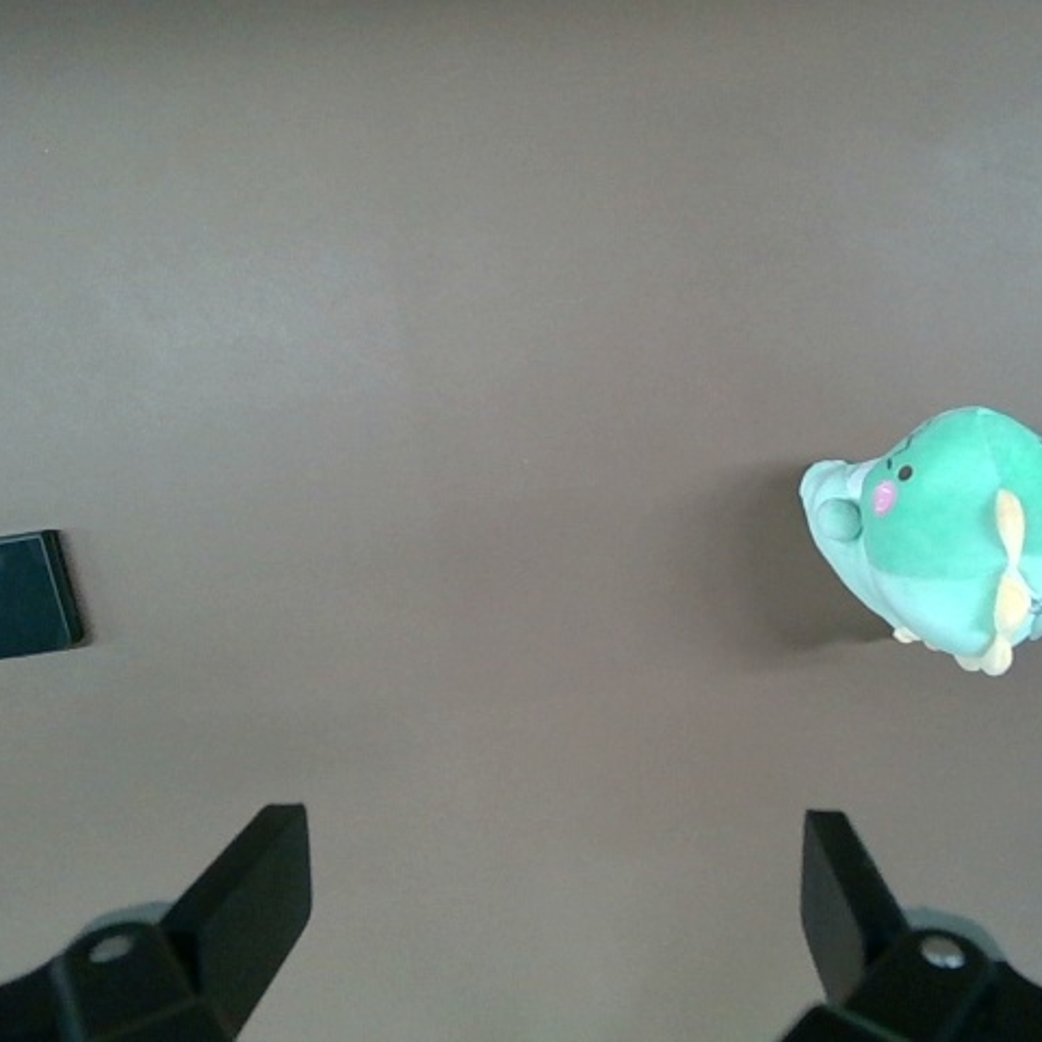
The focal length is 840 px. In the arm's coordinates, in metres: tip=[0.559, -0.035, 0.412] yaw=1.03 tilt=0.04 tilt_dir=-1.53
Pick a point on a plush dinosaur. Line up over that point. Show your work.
Plush dinosaur: pixel (954, 532)
Spot straight below the gripper: (620, 526)
Gap right in the image ~ 0.160 m
Gap up in the image ~ 0.023 m
Image right, in the arm's axes = (cos(yaw), sin(yaw)) = (cos(1.03), sin(1.03)) = (0.515, 0.857)
Image up, in the arm's axes = (-sin(yaw), cos(yaw)) = (-0.857, 0.515)
Move = gap right * image right + gap up * image up = 0.160 * (0.515, 0.857) + 0.023 * (-0.857, 0.515) = (0.063, 0.149) m
New position = tip + move = (0.559, -0.035) + (0.063, 0.149) = (0.622, 0.114) m
Distance to move = sqrt(0.063**2 + 0.149**2) = 0.162 m
Already lined up (within 0.02 m)? 0.162 >= 0.02, so no
